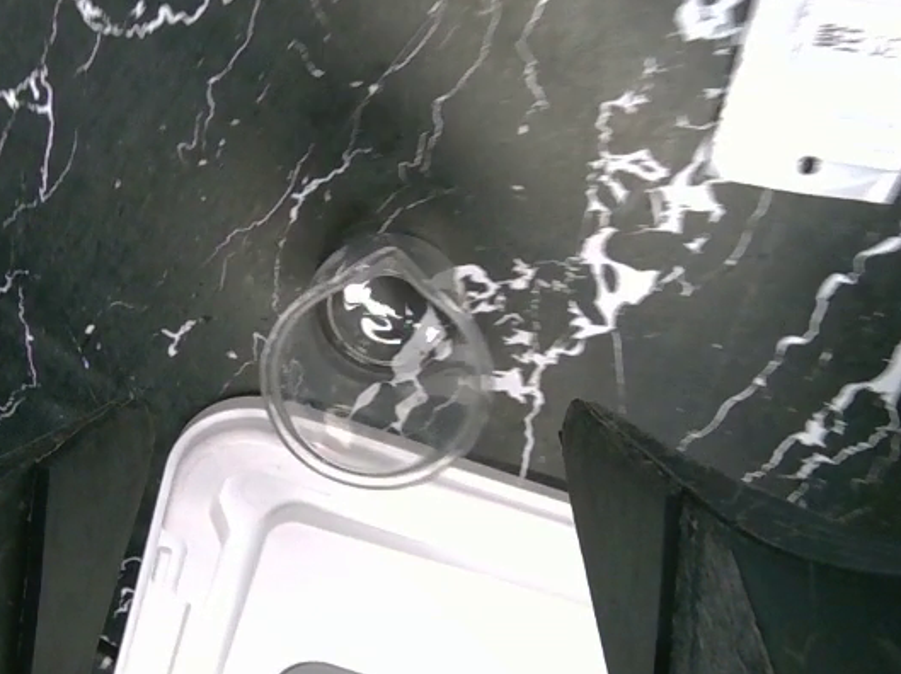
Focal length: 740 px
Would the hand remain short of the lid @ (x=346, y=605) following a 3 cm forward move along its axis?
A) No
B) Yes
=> A) No
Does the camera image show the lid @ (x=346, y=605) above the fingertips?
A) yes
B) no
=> B) no
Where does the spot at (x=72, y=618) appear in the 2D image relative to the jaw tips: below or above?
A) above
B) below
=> B) below
